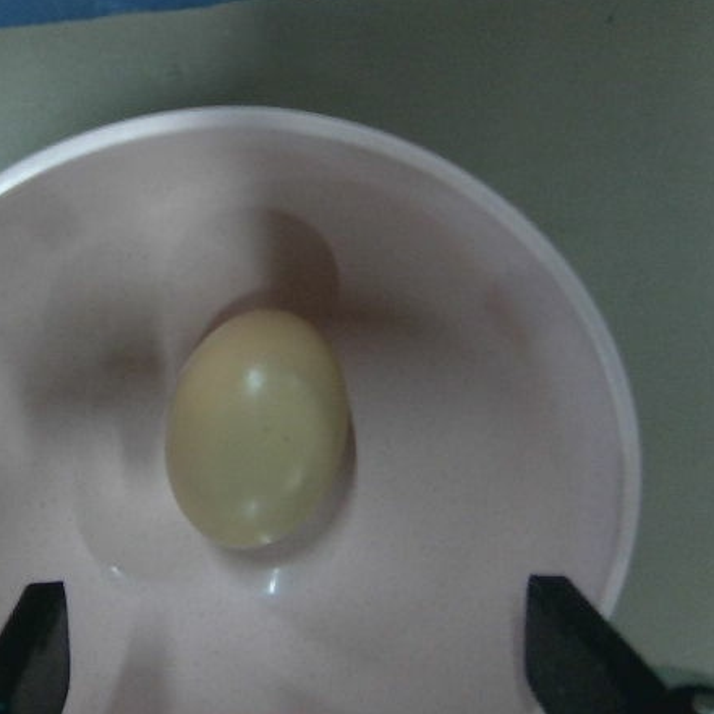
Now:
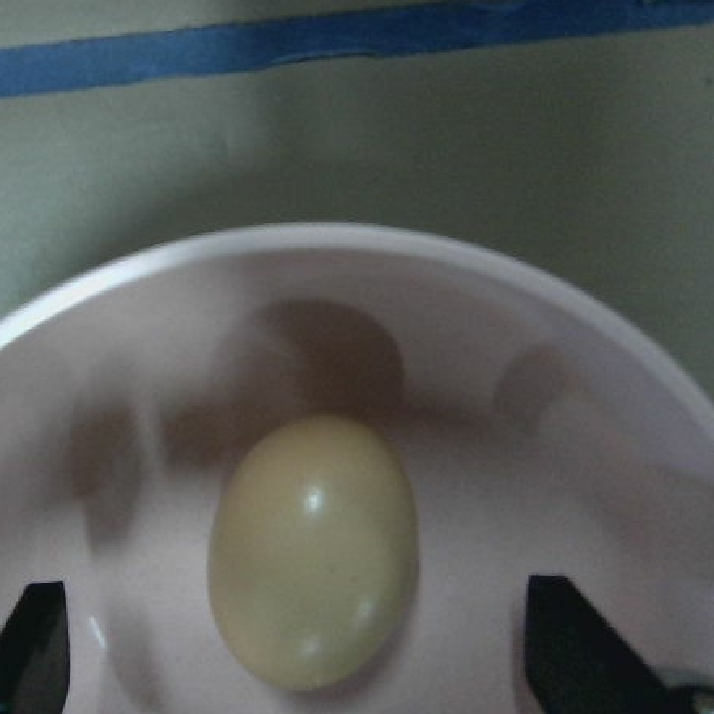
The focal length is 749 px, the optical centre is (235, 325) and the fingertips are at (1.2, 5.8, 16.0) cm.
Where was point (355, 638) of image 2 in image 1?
[291, 495]
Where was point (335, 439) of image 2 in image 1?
[276, 331]
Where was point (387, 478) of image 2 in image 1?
[320, 360]
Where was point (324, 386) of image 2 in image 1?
[270, 292]
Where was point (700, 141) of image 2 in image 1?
[601, 74]
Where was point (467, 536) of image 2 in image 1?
[397, 427]
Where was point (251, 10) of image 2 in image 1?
out of view
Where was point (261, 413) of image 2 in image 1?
[216, 317]
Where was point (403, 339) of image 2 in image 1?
[339, 246]
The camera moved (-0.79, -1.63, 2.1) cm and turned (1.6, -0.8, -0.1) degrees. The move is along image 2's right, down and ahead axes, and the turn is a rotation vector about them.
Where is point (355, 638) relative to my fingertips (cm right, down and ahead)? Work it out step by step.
Same point in image 1: (291, 495)
Lens distortion: small
Corrected for the turn = (291, 495) rotated by (-1.6, 0.8, 0.1) degrees = (302, 517)
Parallax in y = 517 − 638 = -121 px
Pixels from centre = 517 − 325 = 192 px
Depth = (focal length × move down − pixels from centre × move ahead) / parallax = (749 × (-1.63) − 192 × 2.1) / (-121) = (-1220.87 − 403.2) / (-121) = -1624.07 / (-121) = 13.4 cm
Right of the camera = (x − centre x) × depth / focal length = (355 − 235) × 13.4 / 749 = 2.1 cm
Down from the camera = (y − centre y) × depth / focal length = (638 − 325) × 13.4 / 749 = 5.6 cm
Offset = (right, down, depth) − fingertips = (2.1, 5.6, 13.4) − (1.2, 5.8, 16.0) = (0.9, -0.2, -2.6) cm
Between the fingers? maybe
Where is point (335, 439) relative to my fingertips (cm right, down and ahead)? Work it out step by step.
Same point in image 1: (276, 331)
Lens distortion: small
Corrected for the turn = (276, 331) rotated by (-1.6, 0.8, 0.1) degrees = (286, 352)
Parallax in y = 352 − 439 = -87 px
Pixels from centre = 352 − 325 = 27 px
Depth = (focal length × move down − pixels from centre × move ahead) / parallax = (749 × (-1.63) − 27 × 2.1) / (-87) = (-1220.87 − 56.7) / (-87) = -1277.57 / (-87) = 14.7 cm
Right of the camera = (x − centre x) × depth / focal length = (335 − 235) × 14.7 / 749 = 2.0 cm
Down from the camera = (y − centre y) × depth / focal length = (439 − 325) × 14.7 / 749 = 2.2 cm
Offset = (right, down, depth) − fingertips = (2.0, 2.2, 14.7) − (1.2, 5.8, 16.0) = (0.8, -3.6, -1.3) cm
Between the fingers? no
